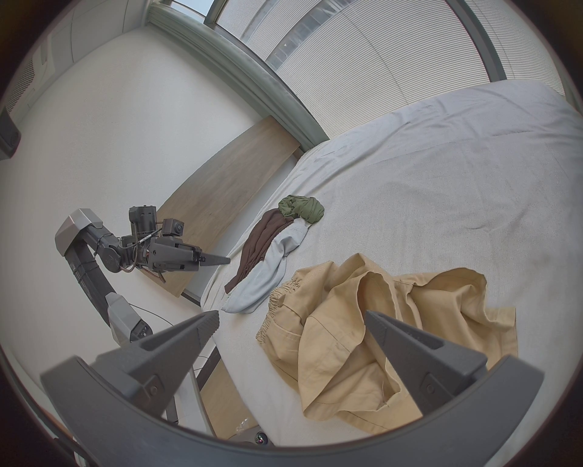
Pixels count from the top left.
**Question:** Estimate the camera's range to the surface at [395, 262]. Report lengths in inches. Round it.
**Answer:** The distance between the lens and the surface at [395, 262] is 10 in.

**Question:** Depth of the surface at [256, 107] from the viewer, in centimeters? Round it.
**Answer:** Seen from the camera, the surface at [256, 107] lies at a depth of 114 cm.

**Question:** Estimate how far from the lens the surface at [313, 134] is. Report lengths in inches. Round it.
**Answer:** The depth of the surface at [313, 134] is 46 in.

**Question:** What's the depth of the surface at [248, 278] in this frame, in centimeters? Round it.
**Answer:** The estimated depth of the surface at [248, 278] from the camera is 48 cm.

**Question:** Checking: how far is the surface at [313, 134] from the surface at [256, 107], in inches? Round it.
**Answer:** A string stretched from the surface at [313, 134] to the surface at [256, 107] would measure 22 in.

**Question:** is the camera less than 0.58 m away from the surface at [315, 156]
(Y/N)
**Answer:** N

